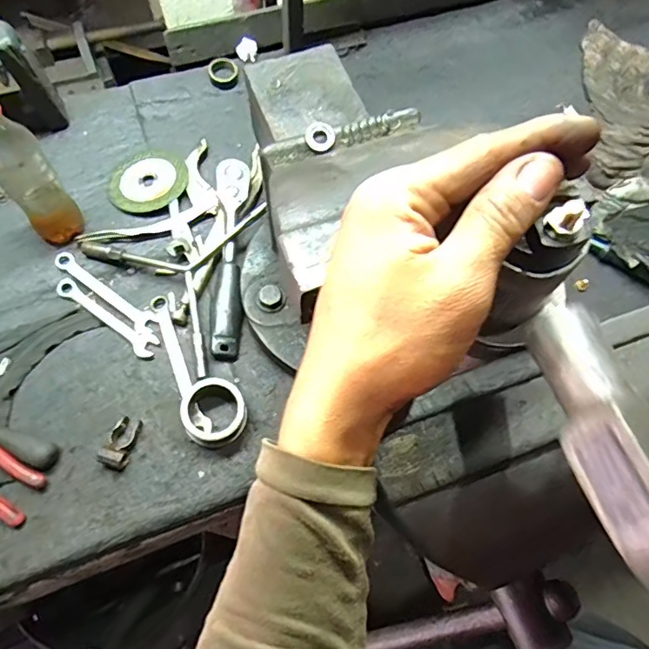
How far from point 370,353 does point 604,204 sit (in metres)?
0.60

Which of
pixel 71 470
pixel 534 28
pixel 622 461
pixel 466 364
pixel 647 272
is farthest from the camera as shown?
pixel 534 28

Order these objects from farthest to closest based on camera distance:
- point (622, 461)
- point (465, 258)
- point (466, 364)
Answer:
point (466, 364) → point (465, 258) → point (622, 461)

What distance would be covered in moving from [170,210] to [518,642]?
1.820 ft

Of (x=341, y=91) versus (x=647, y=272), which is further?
(x=647, y=272)

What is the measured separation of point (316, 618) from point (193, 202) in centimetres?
53.0

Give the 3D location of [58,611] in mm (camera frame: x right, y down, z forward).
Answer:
(-436, 470, 831)

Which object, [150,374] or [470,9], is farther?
[470,9]

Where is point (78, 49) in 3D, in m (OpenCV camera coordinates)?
(-0.430, -0.482, 0.886)

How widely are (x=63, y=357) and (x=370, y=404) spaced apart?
0.47 m

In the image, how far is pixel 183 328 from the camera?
568 millimetres

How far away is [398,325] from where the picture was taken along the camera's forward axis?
0.19 metres

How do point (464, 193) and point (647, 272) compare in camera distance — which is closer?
point (464, 193)

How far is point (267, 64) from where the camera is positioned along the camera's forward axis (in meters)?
0.52

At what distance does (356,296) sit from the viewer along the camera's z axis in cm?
19.1

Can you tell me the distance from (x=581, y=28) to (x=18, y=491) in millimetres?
989

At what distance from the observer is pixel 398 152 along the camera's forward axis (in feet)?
1.18

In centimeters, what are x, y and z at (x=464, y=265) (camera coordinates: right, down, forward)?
(5.1, -2.1, 18.3)

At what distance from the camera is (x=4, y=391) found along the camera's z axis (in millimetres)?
532

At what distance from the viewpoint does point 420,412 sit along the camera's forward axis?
26.1 cm

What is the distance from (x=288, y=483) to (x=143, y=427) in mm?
369

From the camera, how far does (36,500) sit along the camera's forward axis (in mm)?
500

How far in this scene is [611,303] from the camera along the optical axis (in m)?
0.62
